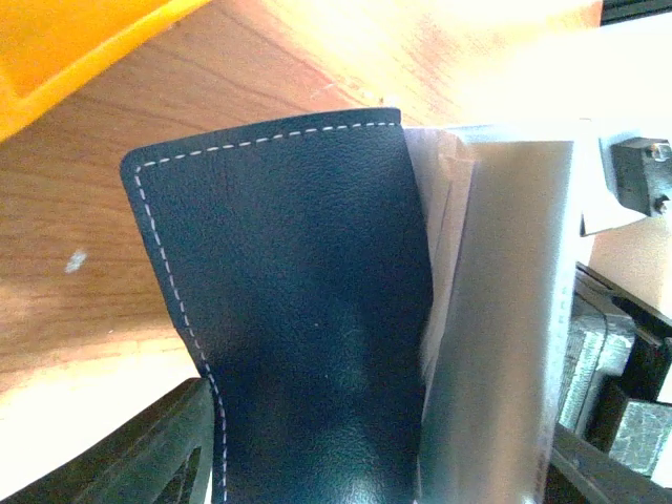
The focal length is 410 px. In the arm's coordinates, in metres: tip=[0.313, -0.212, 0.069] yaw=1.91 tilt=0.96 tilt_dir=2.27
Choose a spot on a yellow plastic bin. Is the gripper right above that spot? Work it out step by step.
Yellow plastic bin: at (103, 26)
Where the gripper would land: (338, 403)
Gap right in the picture ≈ -0.035 m
Gap up in the picture ≈ 0.078 m
Picture right, in the arm's axes = (cos(yaw), sin(yaw)) = (cos(1.91), sin(1.91)) = (-0.333, 0.943)
Picture up, in the arm's axes = (-sin(yaw), cos(yaw)) = (-0.943, -0.333)
Move = gap right · picture right + gap up · picture up = -0.035 · (-0.333, 0.943) + 0.078 · (-0.943, -0.333) = (-0.062, -0.059) m
Target = tip + move = (0.313, -0.212) + (-0.062, -0.059) = (0.251, -0.271) m
Distance to move = √((-0.062)² + (-0.059)²) = 0.086 m
Lined up (within 0.02 m)? 0.086 ≥ 0.02, so no
